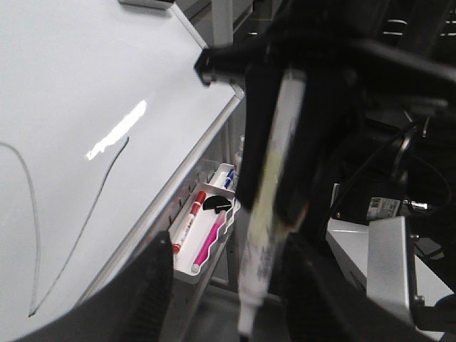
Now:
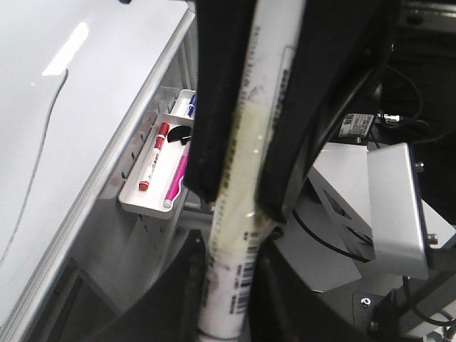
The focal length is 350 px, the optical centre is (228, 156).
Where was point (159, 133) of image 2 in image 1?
[196, 200]
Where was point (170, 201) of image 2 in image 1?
[198, 266]
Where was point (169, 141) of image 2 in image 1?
[204, 208]
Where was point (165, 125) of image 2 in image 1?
[202, 194]
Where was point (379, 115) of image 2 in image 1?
[406, 201]
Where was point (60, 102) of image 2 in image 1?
[117, 164]
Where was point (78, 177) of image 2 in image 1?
[121, 229]
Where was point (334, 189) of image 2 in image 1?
[361, 272]
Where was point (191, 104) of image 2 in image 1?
[228, 177]
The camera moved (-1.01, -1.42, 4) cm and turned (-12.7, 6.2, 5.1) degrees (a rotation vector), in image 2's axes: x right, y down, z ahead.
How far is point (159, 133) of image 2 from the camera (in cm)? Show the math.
Same point in image 1: (196, 200)
Lens distortion: small
With the camera's turn undone = (196, 200) rotated by (12.7, -6.2, -5.1) degrees = (158, 127)
Shift in y = 127 - 133 = -6 px, too small to triangulate
Depth: about 62.3 cm
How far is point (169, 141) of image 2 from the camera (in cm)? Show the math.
Same point in image 1: (204, 208)
Lens distortion: small
With the camera's turn undone = (204, 208) rotated by (12.7, -6.2, -5.1) degrees = (167, 134)
Shift in y = 134 - 141 = -7 px, too small to triangulate
Depth: about 62.1 cm
